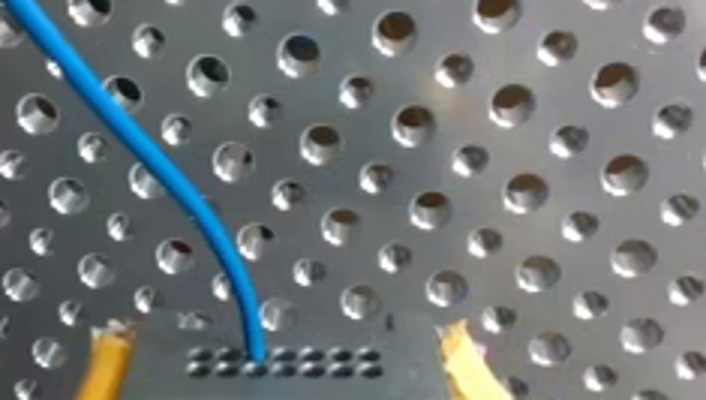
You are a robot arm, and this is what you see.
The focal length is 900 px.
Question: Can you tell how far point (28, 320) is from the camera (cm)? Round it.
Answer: 22 cm

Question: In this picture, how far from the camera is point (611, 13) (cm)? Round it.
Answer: 18 cm

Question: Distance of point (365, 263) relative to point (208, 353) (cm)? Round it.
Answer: 9 cm

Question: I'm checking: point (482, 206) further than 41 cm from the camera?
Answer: No

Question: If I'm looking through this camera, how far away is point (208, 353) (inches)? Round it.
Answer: 5 in

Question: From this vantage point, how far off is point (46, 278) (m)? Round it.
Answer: 0.21 m

